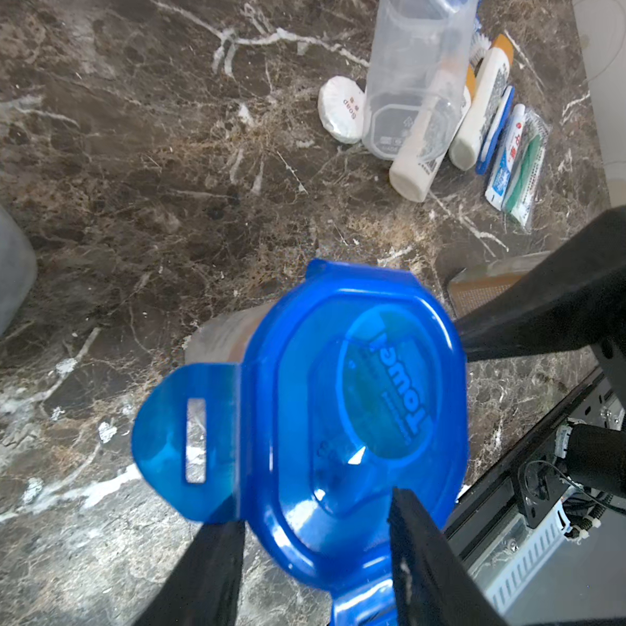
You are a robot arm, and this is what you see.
**Is the blue clip lid @ (336, 418) still farther away than 1 inch along the line the tool tip is pointing? (yes/no)**
No.

**Would the tool's pointing direction hit within 2 inches of the round soap packet @ (339, 98)? (yes/no)**
No.

**How far off is the round soap packet @ (339, 98) from whoever took this picture? Use inches. Answer in a sentence.**
The round soap packet @ (339, 98) sits 10.5 inches from the camera.

**What distance is the toothpaste tube @ (500, 177) from the robot's fingertips? Use inches. Answer in a sentence.**
From the end effector fingertips to the toothpaste tube @ (500, 177) it is 14.9 inches.

**In the picture from the camera on the wrist, what's the up/down difference between the blue clip lid @ (336, 418) and the gripper's direction line? Use inches. Answer in a sentence.**
In the wrist camera image, the vertical offset of the blue clip lid @ (336, 418) from the gripper's pointing line is 0.8 inches up.

**How far should the hand move laterally to line up with the blue clip lid @ (336, 418)? Use inches. Answer in a sentence.**
Taken left-right from the claw, the blue clip lid @ (336, 418) is located 0.2 inches right.

